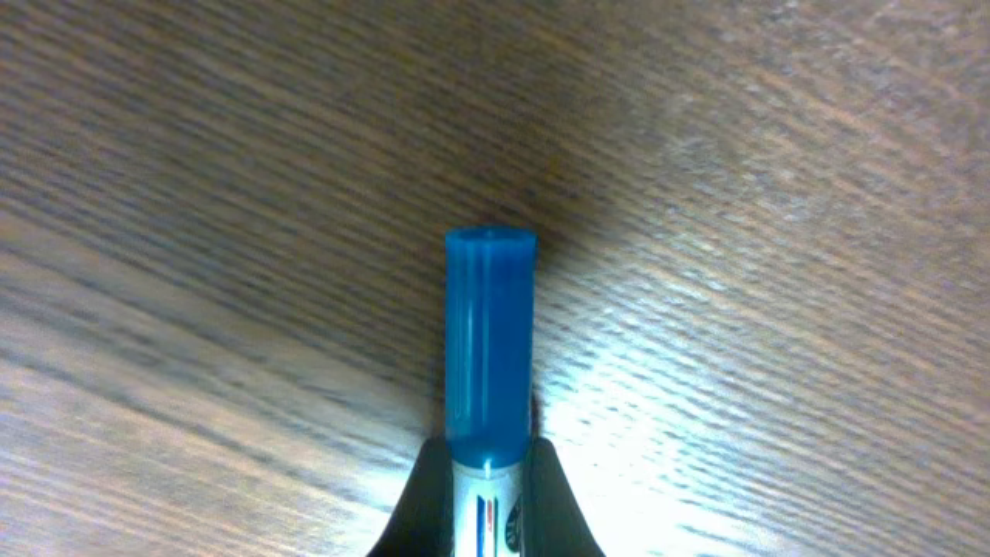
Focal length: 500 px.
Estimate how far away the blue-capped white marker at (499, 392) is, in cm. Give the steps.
Physical size ≈ 1.4 cm
Edges: (446, 392), (529, 392)
Apparent size = 529 - 446 = 83 px
Distance from the camera = focal length × physical size / apparent size = 500 × 1.4 / 83 = 8.4 cm
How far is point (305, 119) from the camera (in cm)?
8.1
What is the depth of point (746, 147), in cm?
8.4
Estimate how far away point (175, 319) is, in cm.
9.0
